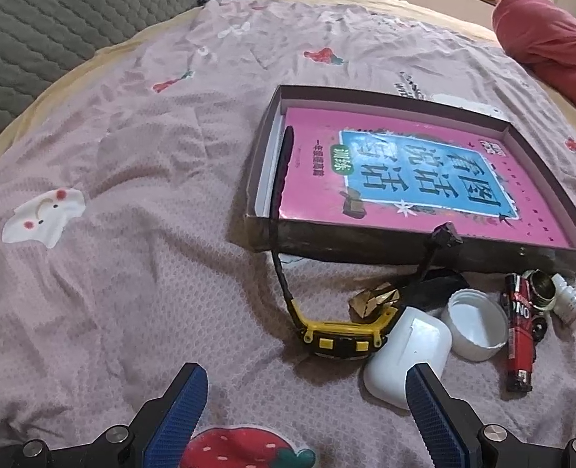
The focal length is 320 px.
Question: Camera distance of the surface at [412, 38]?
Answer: ~64.3 cm.

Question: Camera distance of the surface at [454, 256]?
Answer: ~20.4 cm.

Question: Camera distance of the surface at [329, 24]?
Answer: ~64.7 cm.

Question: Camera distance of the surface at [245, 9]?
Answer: ~74.4 cm.

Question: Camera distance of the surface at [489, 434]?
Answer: ~6.0 cm.

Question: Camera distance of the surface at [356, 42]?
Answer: ~57.5 cm.

